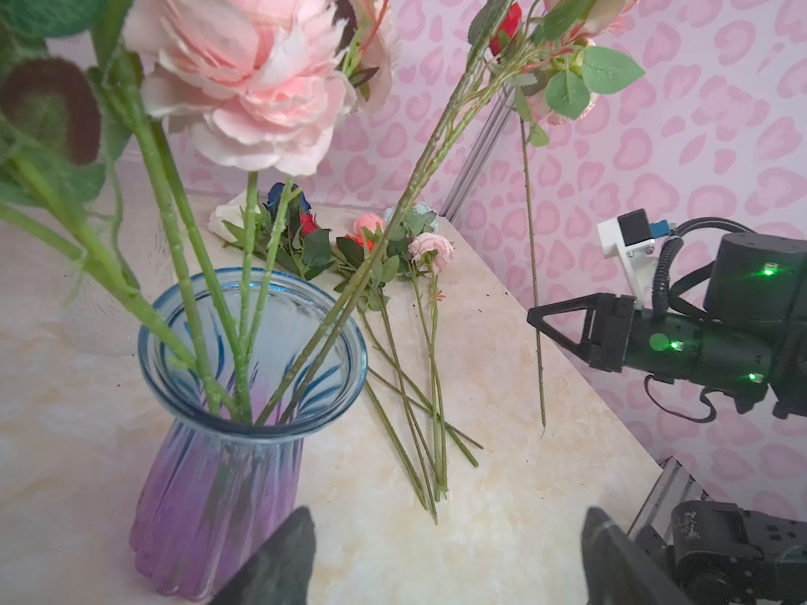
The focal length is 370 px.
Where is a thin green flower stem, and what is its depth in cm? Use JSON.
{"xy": [409, 467], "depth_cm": 42.3}
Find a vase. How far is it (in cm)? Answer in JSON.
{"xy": [216, 500], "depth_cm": 22.5}
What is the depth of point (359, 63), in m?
0.204
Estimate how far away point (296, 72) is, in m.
0.128
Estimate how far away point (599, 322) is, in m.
0.350
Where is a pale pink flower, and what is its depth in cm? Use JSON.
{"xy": [427, 243], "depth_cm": 67.0}
